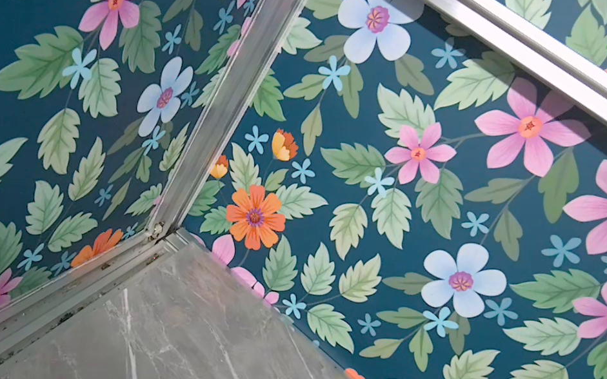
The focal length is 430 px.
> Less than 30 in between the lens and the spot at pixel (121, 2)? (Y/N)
Y.
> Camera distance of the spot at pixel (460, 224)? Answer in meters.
0.551 m.
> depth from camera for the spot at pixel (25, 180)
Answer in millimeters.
319 mm.
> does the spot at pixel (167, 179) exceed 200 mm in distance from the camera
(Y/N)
Y.
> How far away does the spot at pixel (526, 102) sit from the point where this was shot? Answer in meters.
0.516 m.
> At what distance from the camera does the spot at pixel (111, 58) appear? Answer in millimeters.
339 mm.
